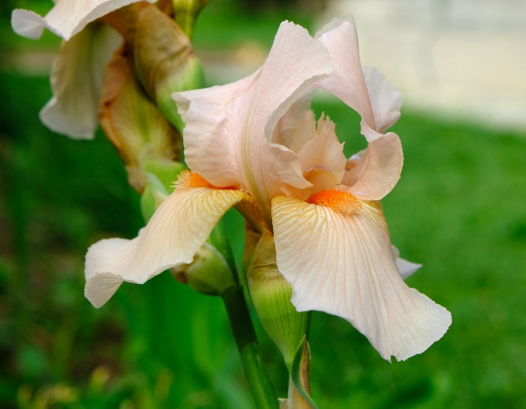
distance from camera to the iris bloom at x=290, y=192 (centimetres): 37.0
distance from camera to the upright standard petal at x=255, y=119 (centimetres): 35.9
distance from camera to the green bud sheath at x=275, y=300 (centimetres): 36.2
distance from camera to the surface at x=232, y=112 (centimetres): 36.6
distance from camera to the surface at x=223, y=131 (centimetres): 36.7
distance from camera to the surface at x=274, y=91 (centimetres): 35.5
